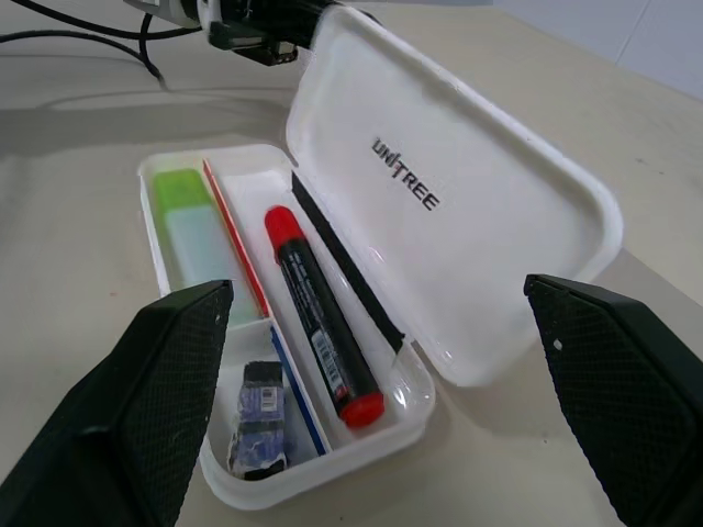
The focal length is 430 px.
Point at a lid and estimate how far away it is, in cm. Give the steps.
Location: (447, 202)
Endpoints: (353, 258), (494, 108)
Apparent size = sqrt((494 - 353)^2 + (258 - 108)^2) = 206 px
Real size: about 9.2 cm
Distance from the camera = focal length * real size / apparent size = 430 * 9.2 / 206 = 19.2 cm
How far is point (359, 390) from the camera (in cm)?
16.3
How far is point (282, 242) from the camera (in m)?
0.22
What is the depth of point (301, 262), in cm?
20.9
